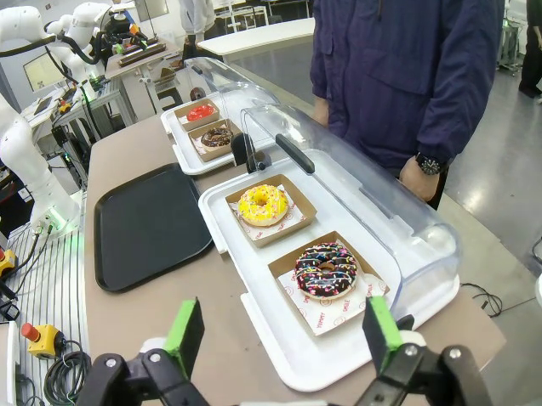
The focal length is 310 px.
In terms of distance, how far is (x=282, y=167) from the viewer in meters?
0.693

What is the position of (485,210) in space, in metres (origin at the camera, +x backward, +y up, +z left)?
(-1.532, -0.033, -1.267)

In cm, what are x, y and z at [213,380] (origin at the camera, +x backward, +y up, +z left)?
(-37.9, -24.7, 8.0)

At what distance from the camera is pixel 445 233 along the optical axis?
0.330 metres

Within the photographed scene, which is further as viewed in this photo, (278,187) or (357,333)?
(278,187)

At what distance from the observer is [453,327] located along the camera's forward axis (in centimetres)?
36.7

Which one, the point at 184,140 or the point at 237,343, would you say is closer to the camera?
the point at 237,343

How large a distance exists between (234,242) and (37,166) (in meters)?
0.900

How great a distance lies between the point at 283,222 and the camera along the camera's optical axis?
0.559 meters

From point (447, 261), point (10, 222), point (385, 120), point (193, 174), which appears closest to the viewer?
point (447, 261)

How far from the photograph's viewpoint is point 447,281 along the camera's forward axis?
0.383 metres

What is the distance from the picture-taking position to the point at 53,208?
103.6 centimetres

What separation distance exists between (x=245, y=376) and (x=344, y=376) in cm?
13.2

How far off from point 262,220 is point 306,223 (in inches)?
3.11

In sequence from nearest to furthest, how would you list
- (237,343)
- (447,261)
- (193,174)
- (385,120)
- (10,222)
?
(447,261) → (237,343) → (385,120) → (193,174) → (10,222)

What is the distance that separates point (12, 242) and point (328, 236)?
141.1cm

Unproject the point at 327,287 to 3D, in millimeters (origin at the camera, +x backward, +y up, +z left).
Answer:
(-422, -119, -80)

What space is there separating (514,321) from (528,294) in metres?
0.185

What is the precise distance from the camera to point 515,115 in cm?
215.9

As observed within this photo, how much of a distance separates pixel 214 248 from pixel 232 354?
0.712 ft

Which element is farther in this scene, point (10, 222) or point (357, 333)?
point (10, 222)

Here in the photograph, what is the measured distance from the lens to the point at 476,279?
1.243 meters

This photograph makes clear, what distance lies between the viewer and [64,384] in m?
0.529
